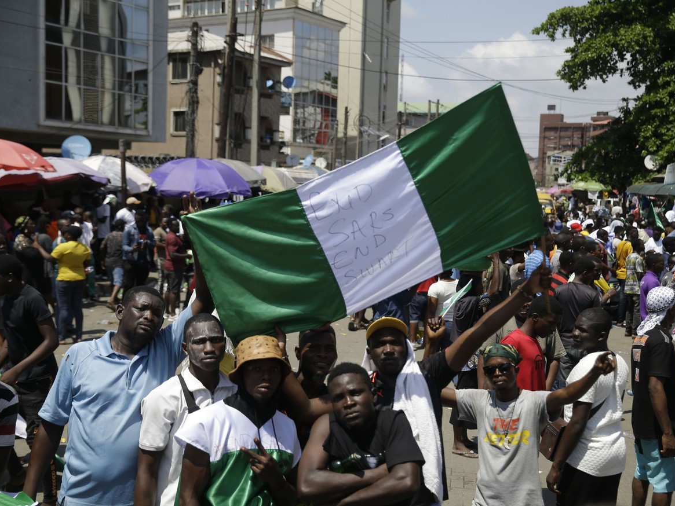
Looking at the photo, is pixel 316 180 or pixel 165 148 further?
pixel 165 148

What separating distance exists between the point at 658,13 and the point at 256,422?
27900 mm

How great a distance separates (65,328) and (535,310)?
26.9ft

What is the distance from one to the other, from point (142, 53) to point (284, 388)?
94.3 feet

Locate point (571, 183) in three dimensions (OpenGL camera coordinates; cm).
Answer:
(1021, 304, -3286)

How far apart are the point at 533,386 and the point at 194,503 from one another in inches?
126

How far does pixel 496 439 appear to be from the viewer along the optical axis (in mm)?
4156

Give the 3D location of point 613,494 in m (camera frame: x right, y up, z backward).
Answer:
(1.69, -1.48, -4.61)

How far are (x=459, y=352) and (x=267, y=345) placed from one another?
0.98 metres

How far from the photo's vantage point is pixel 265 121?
4605 centimetres

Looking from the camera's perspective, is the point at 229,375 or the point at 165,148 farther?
the point at 165,148

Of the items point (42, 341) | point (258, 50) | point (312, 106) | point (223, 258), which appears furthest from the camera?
point (312, 106)

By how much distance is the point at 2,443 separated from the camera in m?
3.83

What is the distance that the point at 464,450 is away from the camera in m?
7.01

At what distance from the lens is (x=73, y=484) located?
373 centimetres

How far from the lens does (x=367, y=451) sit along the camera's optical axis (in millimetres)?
3256

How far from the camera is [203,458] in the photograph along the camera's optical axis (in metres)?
3.13

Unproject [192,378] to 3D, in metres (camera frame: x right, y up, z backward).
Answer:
(-0.68, -0.59, -3.59)

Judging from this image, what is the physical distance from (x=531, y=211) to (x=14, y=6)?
2592cm

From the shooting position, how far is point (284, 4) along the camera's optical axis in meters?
61.5

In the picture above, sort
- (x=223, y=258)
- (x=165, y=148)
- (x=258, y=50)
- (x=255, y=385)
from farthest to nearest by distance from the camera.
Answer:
(x=165, y=148) > (x=258, y=50) > (x=223, y=258) > (x=255, y=385)

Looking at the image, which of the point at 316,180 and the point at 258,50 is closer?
the point at 316,180

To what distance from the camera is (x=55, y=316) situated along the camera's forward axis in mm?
12470
